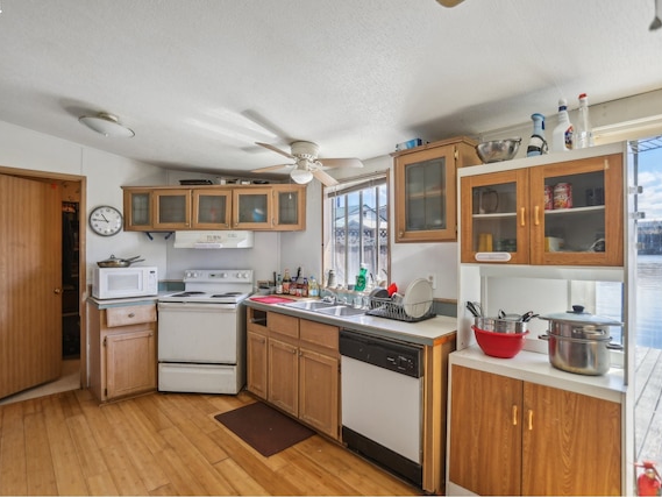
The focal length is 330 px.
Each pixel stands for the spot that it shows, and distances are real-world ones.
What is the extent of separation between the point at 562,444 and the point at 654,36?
5.74 feet

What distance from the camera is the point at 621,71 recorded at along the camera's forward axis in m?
1.58

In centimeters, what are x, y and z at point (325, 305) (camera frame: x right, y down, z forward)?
(-6, 51, 295)

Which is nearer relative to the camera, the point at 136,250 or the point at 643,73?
the point at 643,73

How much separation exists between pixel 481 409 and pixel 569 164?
132cm

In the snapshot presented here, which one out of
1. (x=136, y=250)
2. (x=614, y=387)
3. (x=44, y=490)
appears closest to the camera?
(x=614, y=387)

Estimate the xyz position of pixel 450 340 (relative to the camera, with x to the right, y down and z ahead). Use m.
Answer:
(0.72, 0.56, 2.03)

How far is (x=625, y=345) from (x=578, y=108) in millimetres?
1253

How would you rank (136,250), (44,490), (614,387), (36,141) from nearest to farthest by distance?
(614,387)
(44,490)
(36,141)
(136,250)

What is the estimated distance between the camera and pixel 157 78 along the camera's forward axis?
1.85 m

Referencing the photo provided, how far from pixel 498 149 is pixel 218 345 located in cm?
276

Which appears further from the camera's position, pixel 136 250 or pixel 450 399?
pixel 136 250

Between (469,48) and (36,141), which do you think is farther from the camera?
(36,141)

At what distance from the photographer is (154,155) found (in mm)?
3293

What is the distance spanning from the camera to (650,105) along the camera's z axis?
1753 millimetres

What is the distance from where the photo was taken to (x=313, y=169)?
2.59m

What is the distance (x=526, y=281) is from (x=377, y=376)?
1.10 m

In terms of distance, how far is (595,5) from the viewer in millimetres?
1198

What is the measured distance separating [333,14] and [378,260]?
2.03m

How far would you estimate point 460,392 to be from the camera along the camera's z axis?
186 centimetres

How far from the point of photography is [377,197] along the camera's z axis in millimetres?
3042

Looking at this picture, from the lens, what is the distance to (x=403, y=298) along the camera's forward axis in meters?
2.30

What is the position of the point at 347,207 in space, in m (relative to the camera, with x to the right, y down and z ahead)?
(0.16, -0.41, 3.32)
